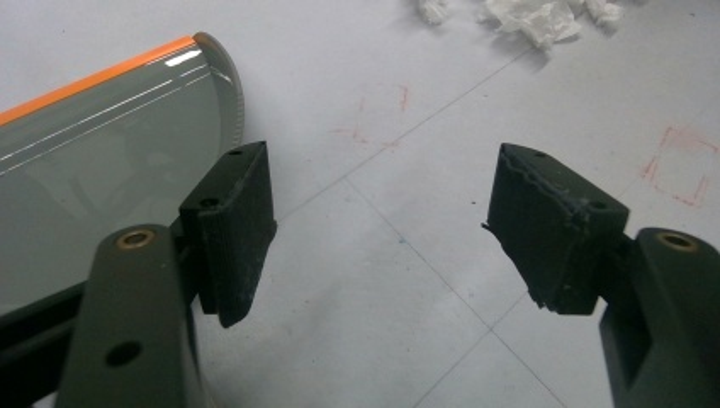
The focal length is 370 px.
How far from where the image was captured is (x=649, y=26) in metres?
0.235

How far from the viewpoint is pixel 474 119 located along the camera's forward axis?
197 mm

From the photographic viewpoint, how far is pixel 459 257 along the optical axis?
16.0cm

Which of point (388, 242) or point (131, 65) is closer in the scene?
point (388, 242)

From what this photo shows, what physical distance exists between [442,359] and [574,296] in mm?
71

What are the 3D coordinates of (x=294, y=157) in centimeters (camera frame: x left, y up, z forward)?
(3.3, 2.4, 18.5)

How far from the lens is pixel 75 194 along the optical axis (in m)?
0.171

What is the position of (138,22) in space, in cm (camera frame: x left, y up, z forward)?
(14.2, 11.6, 23.3)

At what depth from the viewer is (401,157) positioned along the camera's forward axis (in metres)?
0.185

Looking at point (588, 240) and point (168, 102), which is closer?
point (588, 240)

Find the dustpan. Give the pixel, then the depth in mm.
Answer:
(92, 162), 180 mm

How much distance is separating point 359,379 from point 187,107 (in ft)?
0.526

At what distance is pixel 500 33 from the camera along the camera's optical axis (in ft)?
0.760

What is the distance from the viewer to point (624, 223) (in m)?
0.075

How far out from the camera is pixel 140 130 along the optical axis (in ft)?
0.621

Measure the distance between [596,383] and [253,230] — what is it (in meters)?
0.136

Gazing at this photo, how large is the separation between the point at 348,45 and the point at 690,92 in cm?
19.8

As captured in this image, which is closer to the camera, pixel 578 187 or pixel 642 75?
pixel 578 187
